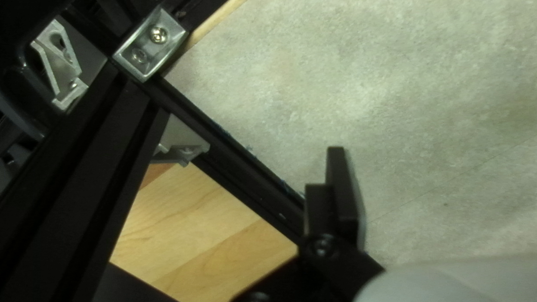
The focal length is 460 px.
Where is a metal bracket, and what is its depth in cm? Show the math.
Position in the image: (154, 42)
Edge pixels: (128, 70), (175, 19)
Apparent size = √((175 - 128)² + (70 - 19)²) = 69 px
Real size ≈ 3.4 cm
Depth = focal length · real size / apparent size = 460 · 3.4 / 69 = 22.7 cm
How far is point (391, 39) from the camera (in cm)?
23.5
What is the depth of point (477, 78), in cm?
24.9
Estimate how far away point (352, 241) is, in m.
0.111
